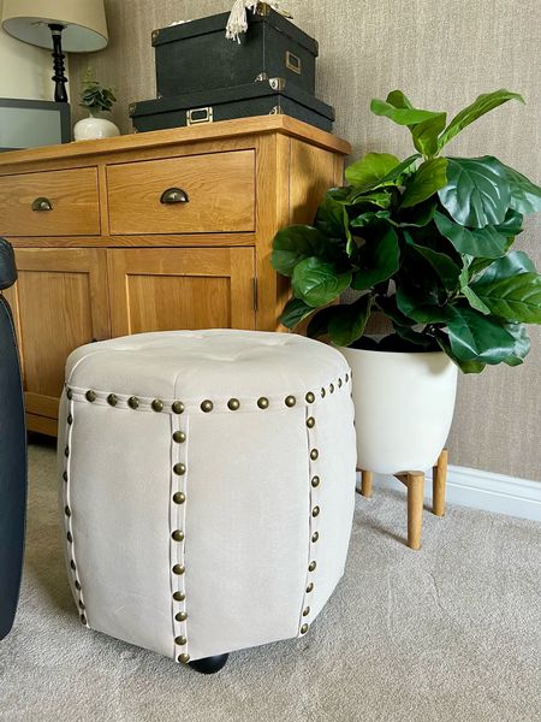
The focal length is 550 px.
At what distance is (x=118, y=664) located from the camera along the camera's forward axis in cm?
89

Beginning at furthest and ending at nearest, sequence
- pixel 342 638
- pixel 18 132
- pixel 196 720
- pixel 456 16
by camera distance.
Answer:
pixel 18 132 → pixel 456 16 → pixel 342 638 → pixel 196 720

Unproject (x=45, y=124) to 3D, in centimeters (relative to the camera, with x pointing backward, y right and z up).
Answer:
(-184, -75, 79)

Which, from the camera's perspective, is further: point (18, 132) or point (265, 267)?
point (18, 132)

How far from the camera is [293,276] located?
1.16 metres

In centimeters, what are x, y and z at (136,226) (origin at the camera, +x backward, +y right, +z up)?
(-147, -36, 36)

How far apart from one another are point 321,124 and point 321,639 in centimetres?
122

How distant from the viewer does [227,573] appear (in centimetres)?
78

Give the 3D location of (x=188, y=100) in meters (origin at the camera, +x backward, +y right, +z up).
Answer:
(-1.37, -0.20, 0.64)

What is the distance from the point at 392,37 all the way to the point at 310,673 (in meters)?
1.49

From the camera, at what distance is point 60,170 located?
1.61m

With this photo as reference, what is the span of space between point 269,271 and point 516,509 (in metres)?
0.88

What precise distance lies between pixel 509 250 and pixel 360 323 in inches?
16.9

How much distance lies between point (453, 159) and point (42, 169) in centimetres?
120

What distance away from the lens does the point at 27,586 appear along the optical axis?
110cm

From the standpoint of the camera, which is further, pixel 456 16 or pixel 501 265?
pixel 456 16

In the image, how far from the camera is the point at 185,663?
876mm

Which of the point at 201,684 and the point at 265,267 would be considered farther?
the point at 265,267

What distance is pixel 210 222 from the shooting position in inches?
53.2

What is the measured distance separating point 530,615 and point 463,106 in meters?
1.17

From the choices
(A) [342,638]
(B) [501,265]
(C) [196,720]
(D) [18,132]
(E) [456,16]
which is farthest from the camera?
(D) [18,132]

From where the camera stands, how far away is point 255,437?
0.77 m

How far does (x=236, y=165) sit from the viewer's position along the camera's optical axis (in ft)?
4.24
